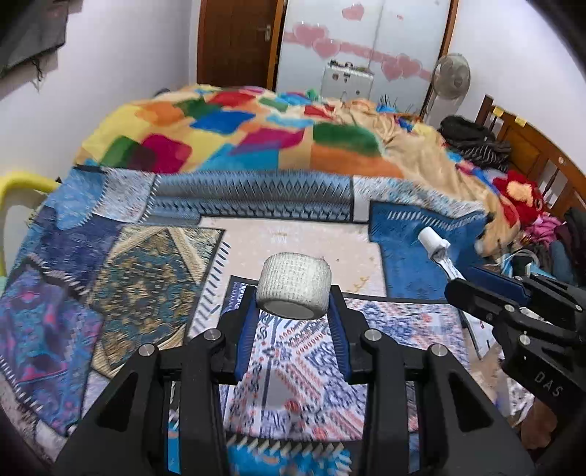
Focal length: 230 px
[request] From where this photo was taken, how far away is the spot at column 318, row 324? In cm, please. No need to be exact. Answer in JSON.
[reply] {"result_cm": 22}
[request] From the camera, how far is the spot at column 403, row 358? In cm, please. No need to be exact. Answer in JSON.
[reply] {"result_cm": 6}
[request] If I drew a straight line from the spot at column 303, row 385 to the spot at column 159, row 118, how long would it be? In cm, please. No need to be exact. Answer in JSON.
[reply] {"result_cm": 61}
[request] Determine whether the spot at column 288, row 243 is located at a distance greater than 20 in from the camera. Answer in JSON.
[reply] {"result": false}
